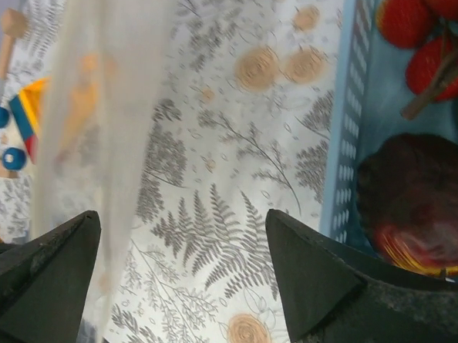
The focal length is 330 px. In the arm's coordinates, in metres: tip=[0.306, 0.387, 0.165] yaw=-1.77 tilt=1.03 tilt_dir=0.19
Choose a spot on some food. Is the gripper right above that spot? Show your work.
Food: at (432, 190)
Where the gripper would land: (283, 204)
Error right in the image ≈ 0.098 m
Error up in the image ≈ 0.012 m
Image right, in the arm's axes = (cos(yaw), sin(yaw)) = (cos(-1.77), sin(-1.77)) = (-0.198, -0.980)
Image up, in the arm's axes = (-sin(yaw), cos(yaw)) = (0.980, -0.198)
Move = error right × image right + error up × image up = 0.098 × (-0.198, -0.980) + 0.012 × (0.980, -0.198) = (-0.008, -0.098) m
Goal = tip + move = (0.306, 0.387) + (-0.008, -0.098) = (0.298, 0.289) m
Distance to move = √((-0.008)² + (-0.098)²) = 0.098 m
Lined up (within 0.02 m)? 0.098 ≥ 0.02, so no
